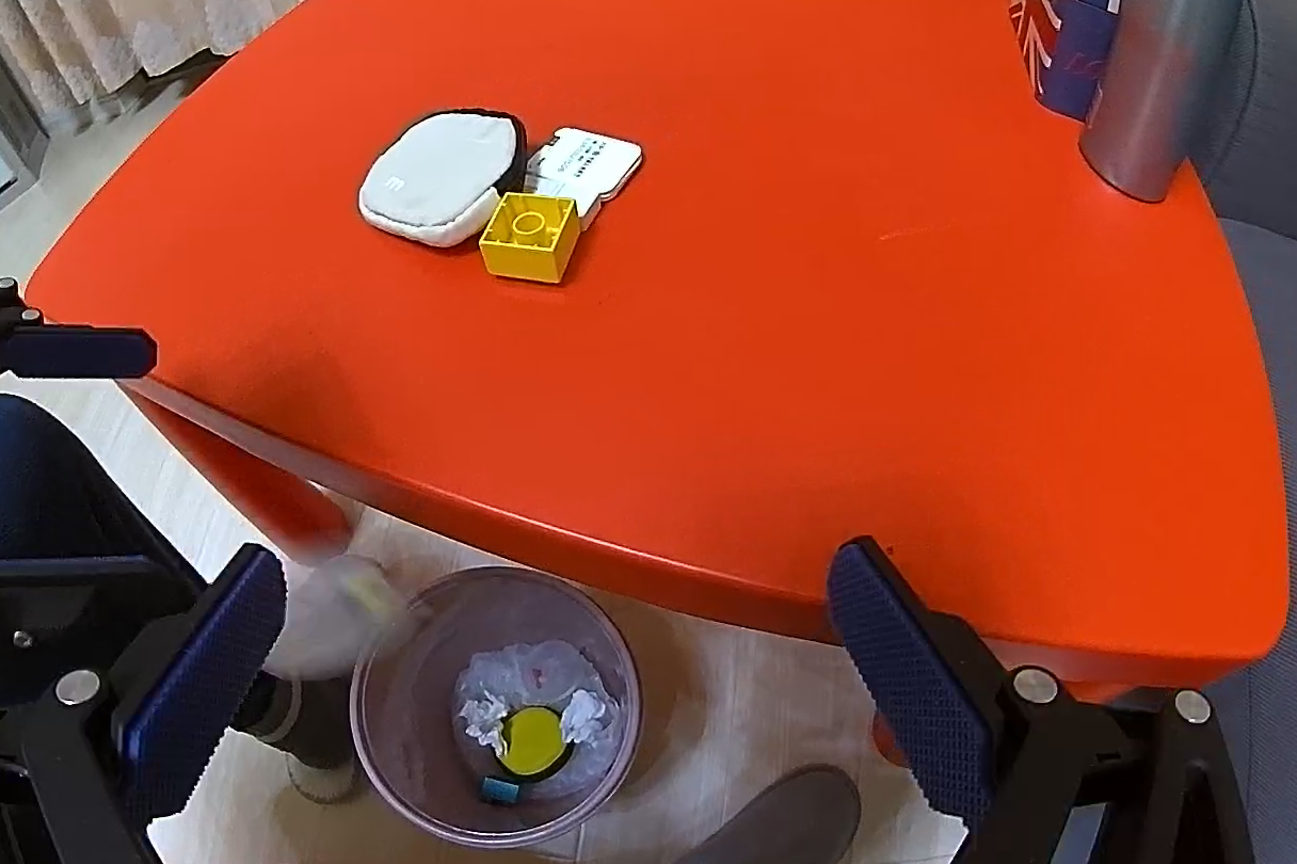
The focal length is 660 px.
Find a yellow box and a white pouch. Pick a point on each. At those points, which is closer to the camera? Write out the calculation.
Yellow box: pixel (531, 234), depth ≈ 25.7 cm
White pouch: pixel (436, 186), depth ≈ 28.5 cm
Comparison: 25.7 < 28.5
Closer: yellow box
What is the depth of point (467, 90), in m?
0.370
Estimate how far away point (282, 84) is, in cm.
42.8
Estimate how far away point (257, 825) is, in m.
0.532
